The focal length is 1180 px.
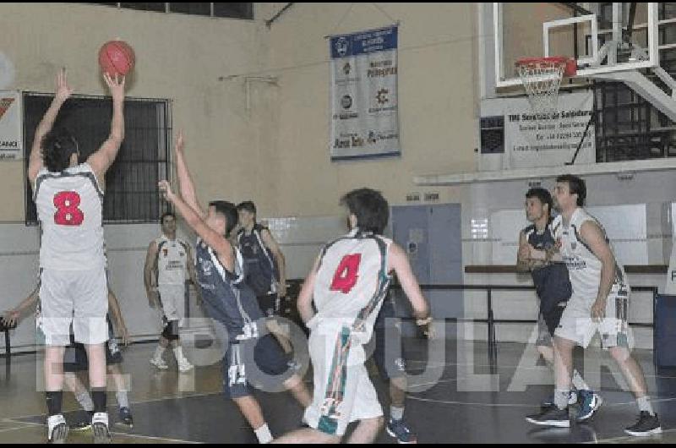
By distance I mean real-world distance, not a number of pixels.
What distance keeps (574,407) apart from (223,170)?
491 inches

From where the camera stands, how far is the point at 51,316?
993 cm

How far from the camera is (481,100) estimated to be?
65.5 feet

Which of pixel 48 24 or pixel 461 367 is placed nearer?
pixel 461 367

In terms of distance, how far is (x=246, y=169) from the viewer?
76.2 feet

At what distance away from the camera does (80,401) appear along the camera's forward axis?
11.1 m

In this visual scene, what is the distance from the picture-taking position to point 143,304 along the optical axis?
70.3 ft

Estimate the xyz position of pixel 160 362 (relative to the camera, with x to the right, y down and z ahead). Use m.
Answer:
(-2.56, 1.99, 16.98)

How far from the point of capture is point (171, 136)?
22016 mm

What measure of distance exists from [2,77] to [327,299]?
1356 centimetres

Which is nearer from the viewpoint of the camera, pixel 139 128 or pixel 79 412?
pixel 79 412

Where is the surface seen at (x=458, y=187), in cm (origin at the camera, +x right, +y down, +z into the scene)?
(209, -64, 2041)

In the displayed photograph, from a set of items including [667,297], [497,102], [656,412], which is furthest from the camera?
[497,102]

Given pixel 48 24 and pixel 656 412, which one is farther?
pixel 48 24

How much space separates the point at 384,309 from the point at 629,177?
26.1ft

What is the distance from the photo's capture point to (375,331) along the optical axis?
1023 cm

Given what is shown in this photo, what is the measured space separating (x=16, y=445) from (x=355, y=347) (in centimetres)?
385

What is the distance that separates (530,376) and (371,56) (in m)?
8.73

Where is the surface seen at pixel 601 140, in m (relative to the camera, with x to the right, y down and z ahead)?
(4.14, -1.31, 18.55)

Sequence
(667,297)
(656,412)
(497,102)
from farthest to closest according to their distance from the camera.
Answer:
(497,102)
(667,297)
(656,412)

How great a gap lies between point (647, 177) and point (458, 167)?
11.5 feet

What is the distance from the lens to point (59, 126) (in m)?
20.2

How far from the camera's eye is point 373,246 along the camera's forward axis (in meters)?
7.83
